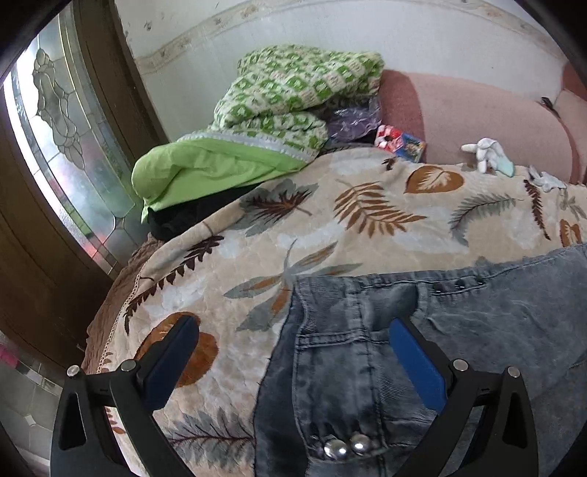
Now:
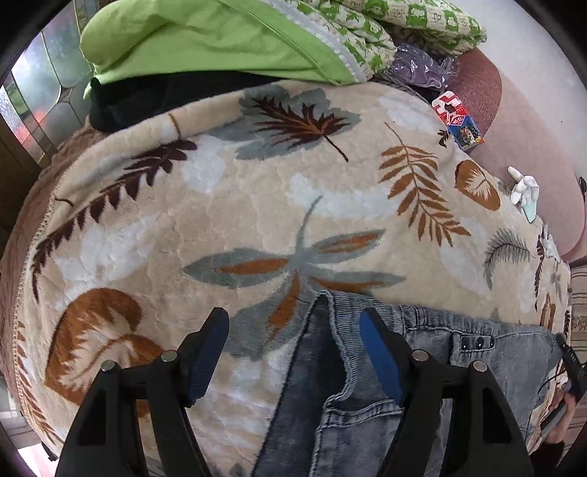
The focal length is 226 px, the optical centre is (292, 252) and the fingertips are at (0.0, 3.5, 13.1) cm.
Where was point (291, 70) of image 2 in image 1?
[263, 175]
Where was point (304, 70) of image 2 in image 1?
[270, 172]
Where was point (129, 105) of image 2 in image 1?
[177, 221]
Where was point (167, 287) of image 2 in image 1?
[215, 305]
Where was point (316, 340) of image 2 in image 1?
[298, 308]
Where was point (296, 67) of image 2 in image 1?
[264, 172]
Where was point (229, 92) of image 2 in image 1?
[232, 201]
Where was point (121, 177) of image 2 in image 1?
[183, 261]
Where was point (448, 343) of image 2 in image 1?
[412, 291]
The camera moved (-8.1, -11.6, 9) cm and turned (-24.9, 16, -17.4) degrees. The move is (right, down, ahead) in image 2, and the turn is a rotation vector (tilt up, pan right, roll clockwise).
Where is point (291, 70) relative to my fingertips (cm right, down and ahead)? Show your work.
Match in image 1: (263, 175)
Lens distortion: too large to triangulate
Depth ≈ 19.8 cm
Right of the camera ≈ -0.1 cm
Down from the camera ≈ -21.1 cm
Offset = (right, down, depth) - fingertips = (-0.1, -21.1, 19.8) - (0.0, 3.5, 13.1) = (-0.1, -24.6, 6.7) cm
Between the fingers? no
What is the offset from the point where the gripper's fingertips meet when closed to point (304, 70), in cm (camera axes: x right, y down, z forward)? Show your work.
Match in image 1: (270, 172)
Lens distortion: too large to triangulate
Depth ≈ 20.0 cm
Right of the camera ≈ 1.4 cm
Down from the camera ≈ -21.4 cm
Offset = (right, down, depth) - fingertips = (1.4, -21.4, 20.0) - (0.0, 3.5, 13.1) = (1.4, -24.9, 6.9) cm
Between the fingers? no
